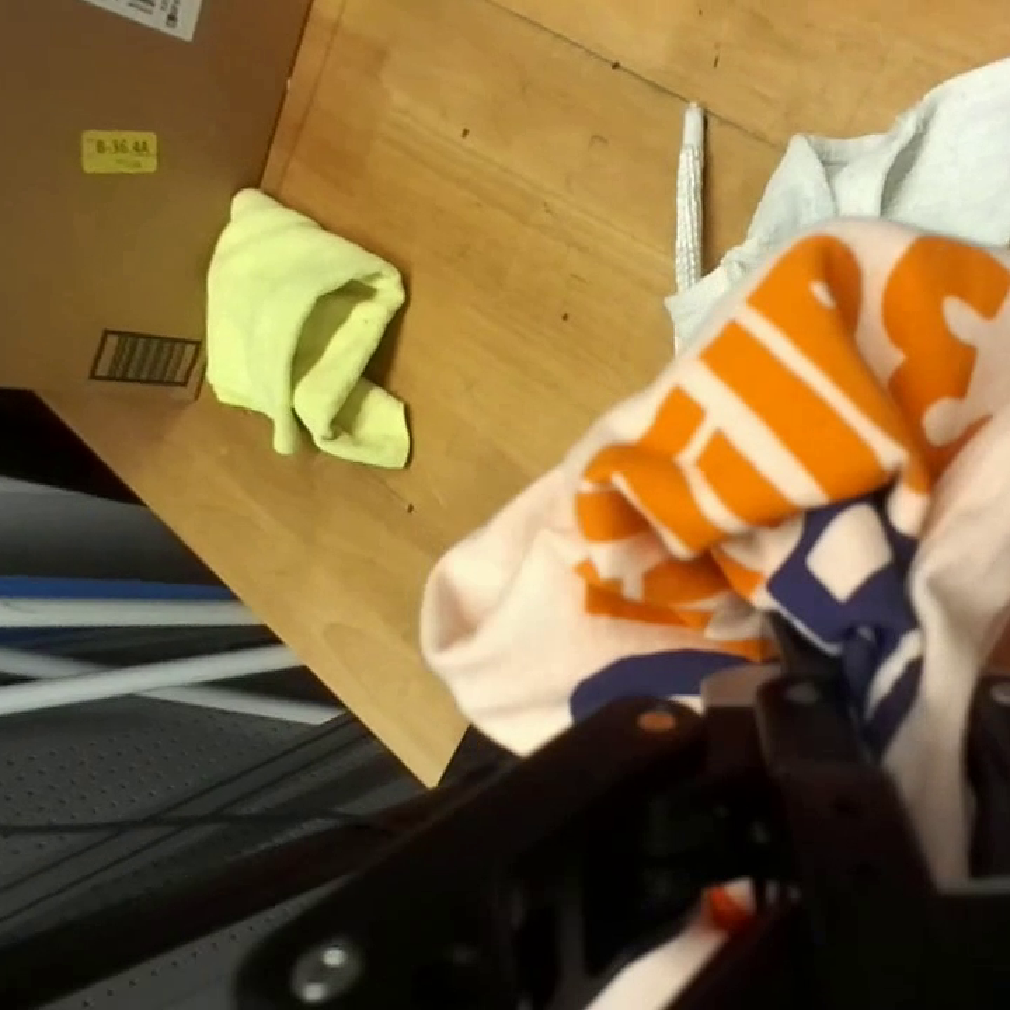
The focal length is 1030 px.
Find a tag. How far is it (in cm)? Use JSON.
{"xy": [117, 149], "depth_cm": 66.1}
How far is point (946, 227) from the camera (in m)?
0.49
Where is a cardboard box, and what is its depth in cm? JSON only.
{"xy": [11, 149], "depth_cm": 60.9}
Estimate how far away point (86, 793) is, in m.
1.17
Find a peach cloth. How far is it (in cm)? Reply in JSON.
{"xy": [940, 429], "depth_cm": 15.1}
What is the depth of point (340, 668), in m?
0.73
